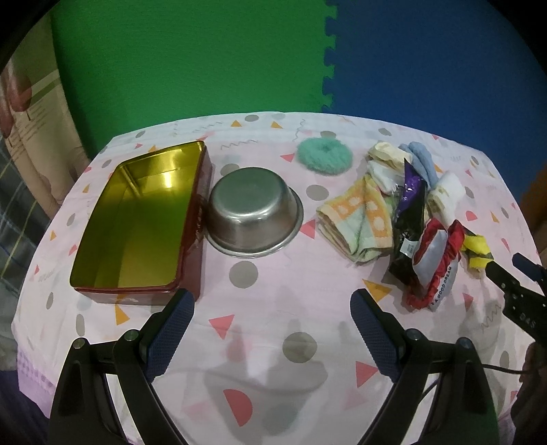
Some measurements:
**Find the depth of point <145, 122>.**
I'd say 0.457 m.

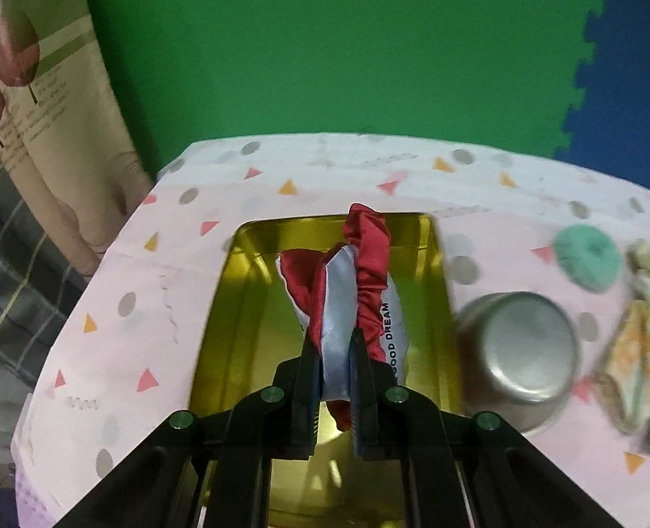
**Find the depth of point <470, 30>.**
I'd say 0.244 m.

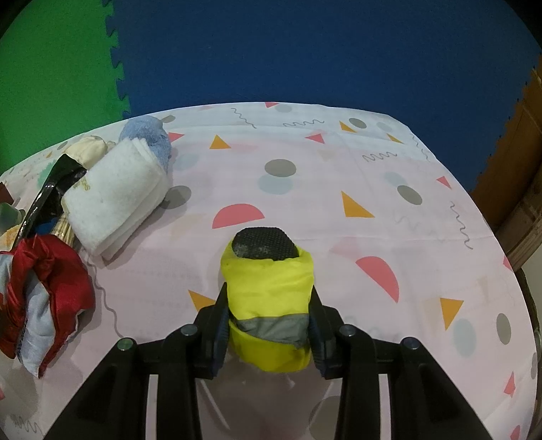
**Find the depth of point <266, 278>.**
I'd say 0.099 m.

